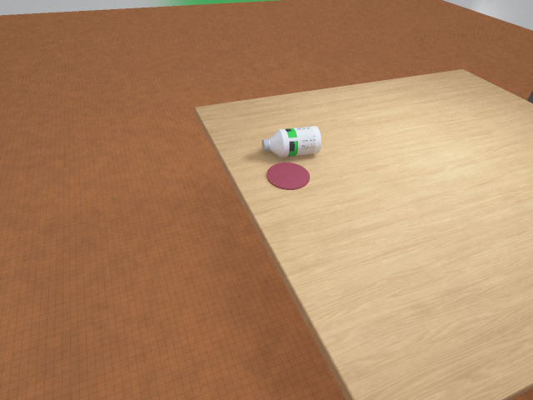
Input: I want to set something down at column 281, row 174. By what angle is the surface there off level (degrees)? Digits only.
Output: 0
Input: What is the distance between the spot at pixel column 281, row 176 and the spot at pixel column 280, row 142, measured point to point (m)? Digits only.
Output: 0.088
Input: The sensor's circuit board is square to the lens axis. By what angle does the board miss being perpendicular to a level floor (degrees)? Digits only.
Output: 41
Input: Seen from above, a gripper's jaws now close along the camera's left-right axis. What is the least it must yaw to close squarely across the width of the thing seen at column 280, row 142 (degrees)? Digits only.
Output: 73
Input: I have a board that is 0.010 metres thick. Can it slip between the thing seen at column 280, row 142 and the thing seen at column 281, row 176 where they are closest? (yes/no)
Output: Yes
